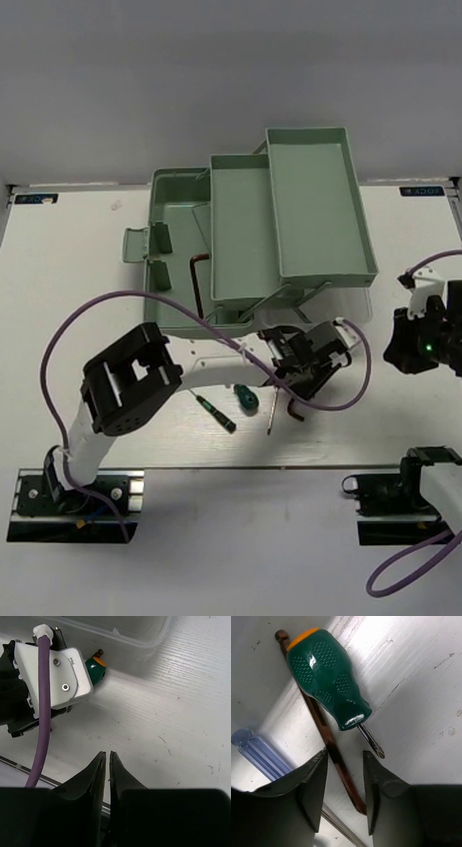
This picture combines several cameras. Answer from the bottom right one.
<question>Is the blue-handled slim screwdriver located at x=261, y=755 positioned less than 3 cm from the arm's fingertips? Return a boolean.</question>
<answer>False</answer>
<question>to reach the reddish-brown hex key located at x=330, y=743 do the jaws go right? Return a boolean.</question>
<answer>False</answer>
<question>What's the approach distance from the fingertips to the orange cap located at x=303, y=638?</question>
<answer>0.019 m</answer>
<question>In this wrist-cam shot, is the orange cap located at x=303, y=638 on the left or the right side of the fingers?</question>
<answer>Left</answer>
